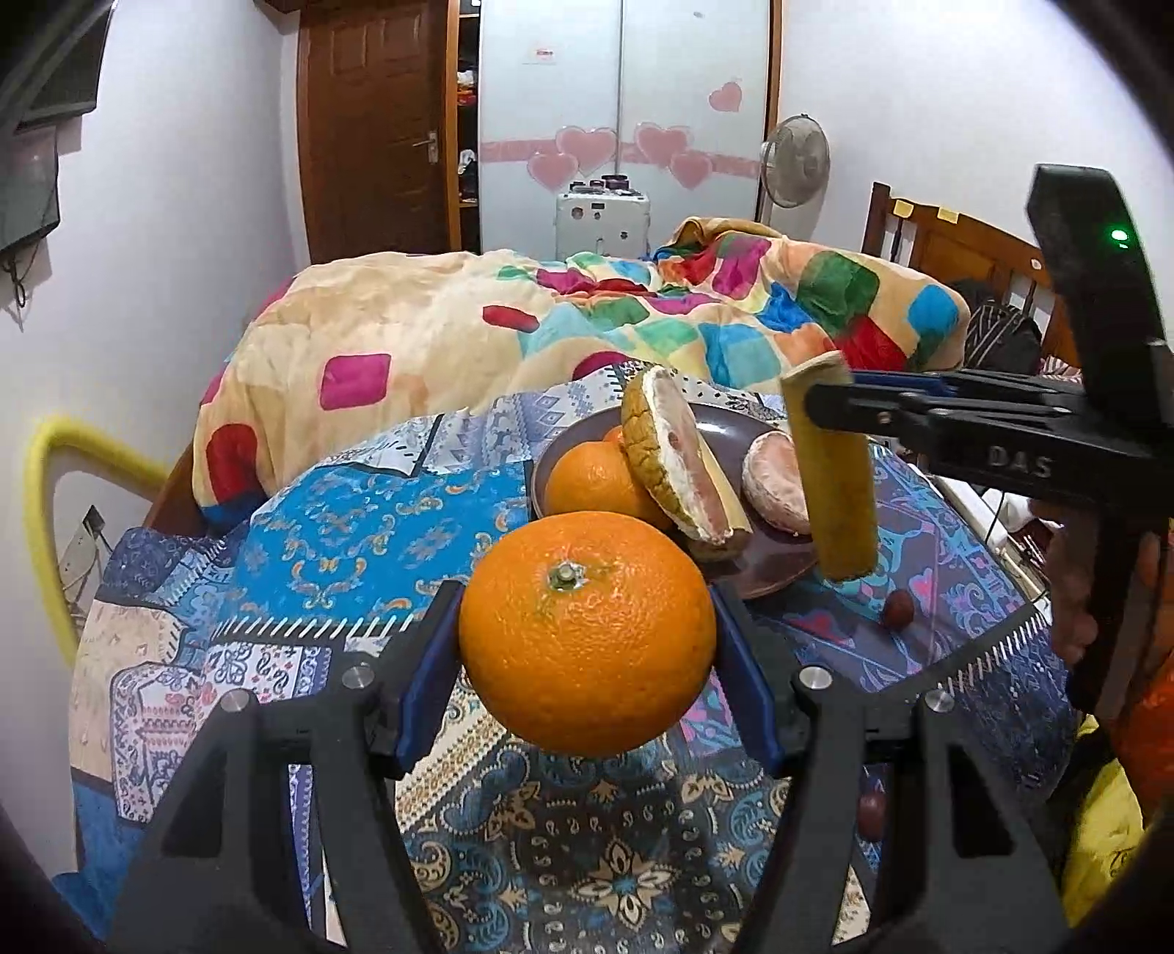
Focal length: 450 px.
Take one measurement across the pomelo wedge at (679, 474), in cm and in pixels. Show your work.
Real size ≈ 10.6 cm
Endpoints: (629, 380), (725, 558)
Apparent size = √((725 − 629)² + (558 − 380)²) = 202 px
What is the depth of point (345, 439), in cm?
45.3
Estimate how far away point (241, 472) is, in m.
0.464
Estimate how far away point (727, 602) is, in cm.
10.1
